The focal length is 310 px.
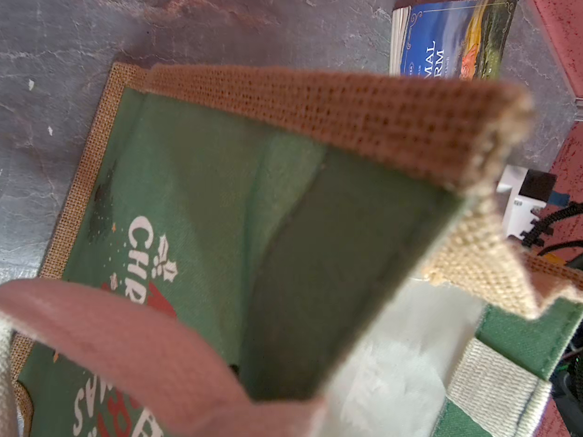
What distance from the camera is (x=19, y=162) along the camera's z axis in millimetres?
188

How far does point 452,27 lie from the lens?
0.39 metres

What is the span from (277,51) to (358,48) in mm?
103

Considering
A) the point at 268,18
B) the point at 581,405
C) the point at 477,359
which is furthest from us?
the point at 581,405

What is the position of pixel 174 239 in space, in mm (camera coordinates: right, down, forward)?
(-50, 8, 128)

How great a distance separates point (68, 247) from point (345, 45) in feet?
1.02

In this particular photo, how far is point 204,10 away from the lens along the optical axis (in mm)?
230

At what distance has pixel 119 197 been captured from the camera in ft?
0.59

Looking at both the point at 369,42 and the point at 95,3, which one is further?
the point at 369,42

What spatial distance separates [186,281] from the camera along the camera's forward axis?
119mm

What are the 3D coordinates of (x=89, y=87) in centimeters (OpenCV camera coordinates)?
(-14.3, -8.7, 20.0)

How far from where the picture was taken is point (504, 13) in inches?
17.25

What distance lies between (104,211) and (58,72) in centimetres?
9.4

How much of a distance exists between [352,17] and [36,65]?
28.1 cm

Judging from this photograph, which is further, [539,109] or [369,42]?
[539,109]

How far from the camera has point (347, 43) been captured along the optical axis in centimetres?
32.4

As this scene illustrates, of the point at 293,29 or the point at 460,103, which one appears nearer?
the point at 460,103

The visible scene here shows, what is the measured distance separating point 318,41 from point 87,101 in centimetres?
21.4

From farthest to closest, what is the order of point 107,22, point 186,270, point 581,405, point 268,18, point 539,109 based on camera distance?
point 539,109
point 581,405
point 268,18
point 107,22
point 186,270

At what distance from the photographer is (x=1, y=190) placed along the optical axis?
18.7 centimetres

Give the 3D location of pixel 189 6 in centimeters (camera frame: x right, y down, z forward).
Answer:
(-7.8, -15.2, 22.3)

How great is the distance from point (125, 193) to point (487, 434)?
0.28m

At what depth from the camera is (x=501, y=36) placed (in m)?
0.46
